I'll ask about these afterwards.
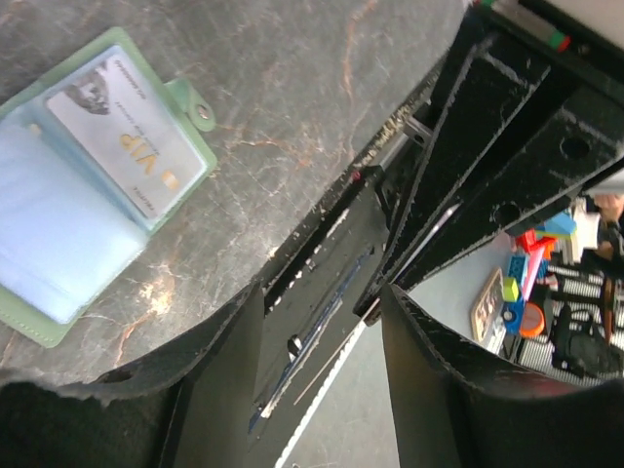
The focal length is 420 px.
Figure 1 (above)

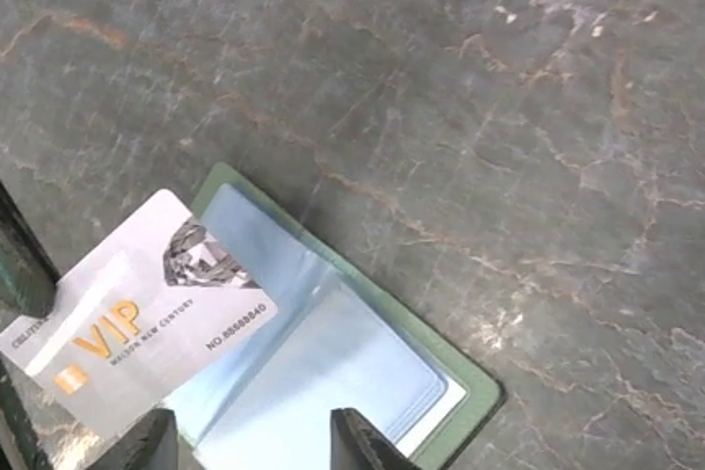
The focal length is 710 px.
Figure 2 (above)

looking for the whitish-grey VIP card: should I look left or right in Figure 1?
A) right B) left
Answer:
B) left
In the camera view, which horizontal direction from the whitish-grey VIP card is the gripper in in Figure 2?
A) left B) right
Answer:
B) right
